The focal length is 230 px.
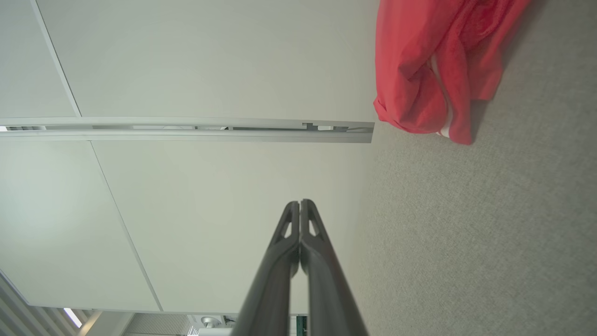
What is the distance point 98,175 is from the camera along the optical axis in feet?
2.791

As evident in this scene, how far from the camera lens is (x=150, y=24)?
25.26 inches

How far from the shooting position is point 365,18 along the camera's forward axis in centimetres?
62.3

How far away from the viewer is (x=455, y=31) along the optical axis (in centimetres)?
15.6

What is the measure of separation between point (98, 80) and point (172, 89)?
245 mm

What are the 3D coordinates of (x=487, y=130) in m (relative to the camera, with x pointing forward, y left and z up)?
(0.182, -0.154, 0.046)

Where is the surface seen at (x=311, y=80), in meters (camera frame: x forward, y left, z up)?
(0.709, -0.044, 0.331)

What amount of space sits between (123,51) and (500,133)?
0.926m

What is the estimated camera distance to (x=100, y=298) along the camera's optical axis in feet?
3.940

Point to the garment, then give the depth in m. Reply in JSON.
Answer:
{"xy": [433, 70], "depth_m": 0.183}

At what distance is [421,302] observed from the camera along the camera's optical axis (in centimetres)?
26.0

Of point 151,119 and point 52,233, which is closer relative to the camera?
point 151,119

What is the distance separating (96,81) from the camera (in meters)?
0.721

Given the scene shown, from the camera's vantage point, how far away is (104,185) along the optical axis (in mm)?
877

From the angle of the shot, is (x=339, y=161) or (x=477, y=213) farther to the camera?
(x=339, y=161)

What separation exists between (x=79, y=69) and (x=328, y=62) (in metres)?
0.783

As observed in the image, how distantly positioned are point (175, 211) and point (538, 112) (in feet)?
3.433

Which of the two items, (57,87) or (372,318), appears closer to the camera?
(372,318)
